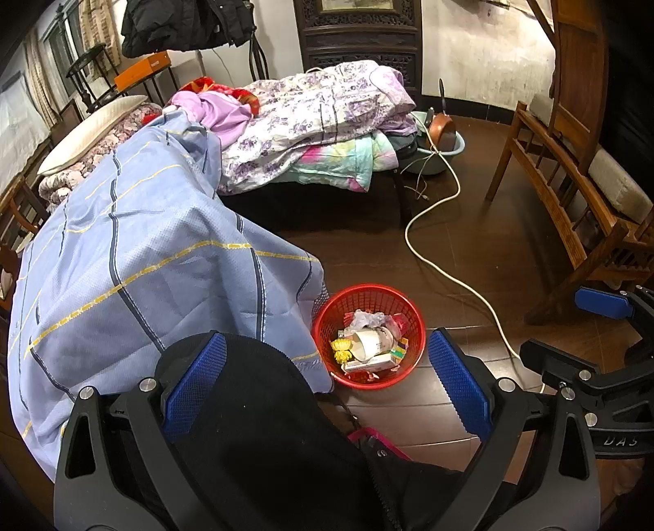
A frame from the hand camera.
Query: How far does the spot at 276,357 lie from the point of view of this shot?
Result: Depth: 199 millimeters.
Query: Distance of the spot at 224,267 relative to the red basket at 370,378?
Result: It's about 358 millimeters.
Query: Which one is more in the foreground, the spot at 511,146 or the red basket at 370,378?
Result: The red basket at 370,378, it seems.
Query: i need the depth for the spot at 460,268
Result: I'd estimate 691 millimeters.
